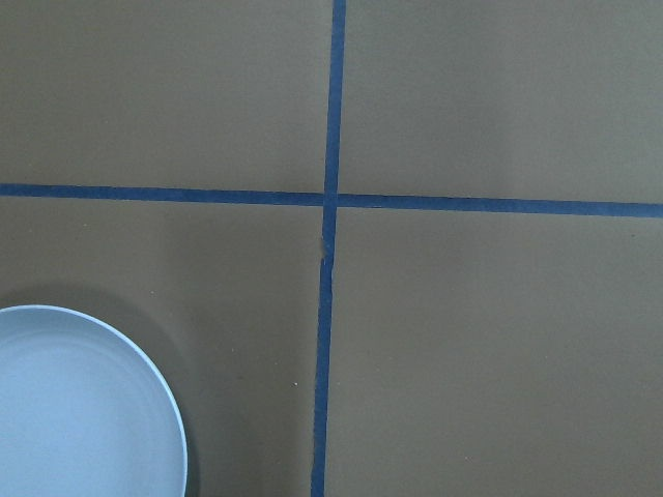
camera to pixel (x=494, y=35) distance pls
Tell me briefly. I'd estimate 36.9 cm.
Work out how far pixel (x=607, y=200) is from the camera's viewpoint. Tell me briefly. About 36.1 cm.
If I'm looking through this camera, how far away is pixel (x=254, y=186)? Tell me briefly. I'd say 37.6 cm.
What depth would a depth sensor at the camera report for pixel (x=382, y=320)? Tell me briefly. Approximately 36.8 cm.
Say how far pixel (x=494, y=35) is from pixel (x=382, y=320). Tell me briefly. Somewhere around 23.6 cm.
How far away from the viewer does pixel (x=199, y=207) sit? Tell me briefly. About 37.8 cm.
